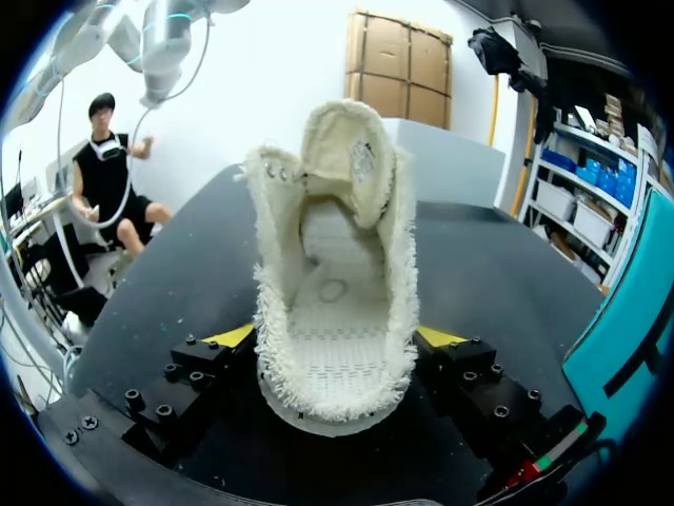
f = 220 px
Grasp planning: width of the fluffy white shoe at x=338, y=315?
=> 7.7 centimetres
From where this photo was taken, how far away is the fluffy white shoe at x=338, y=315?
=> 12.7 centimetres
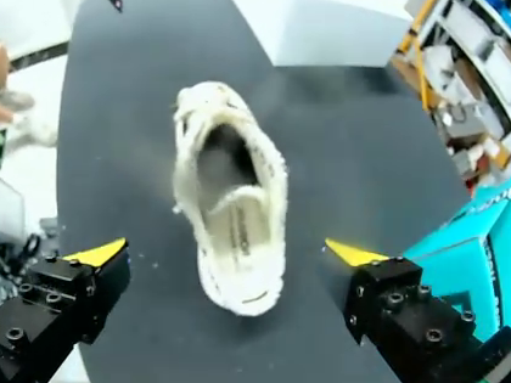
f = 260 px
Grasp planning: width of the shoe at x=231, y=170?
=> 9.0 centimetres
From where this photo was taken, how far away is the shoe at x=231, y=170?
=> 31.1 centimetres
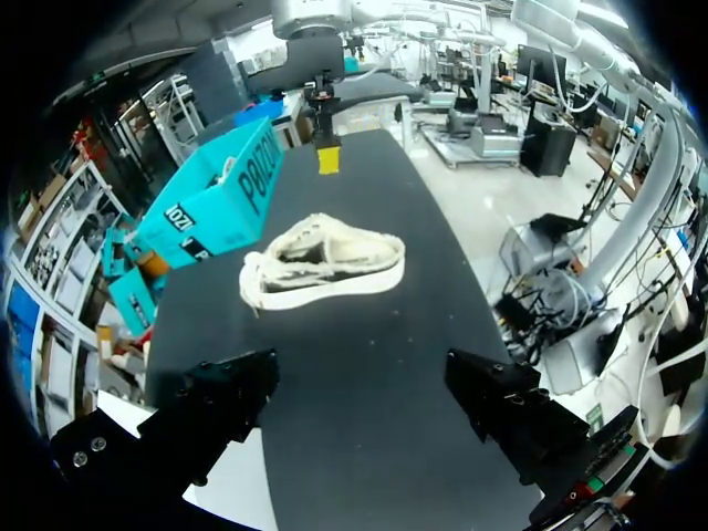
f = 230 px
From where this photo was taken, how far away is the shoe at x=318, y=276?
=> 29.0 centimetres
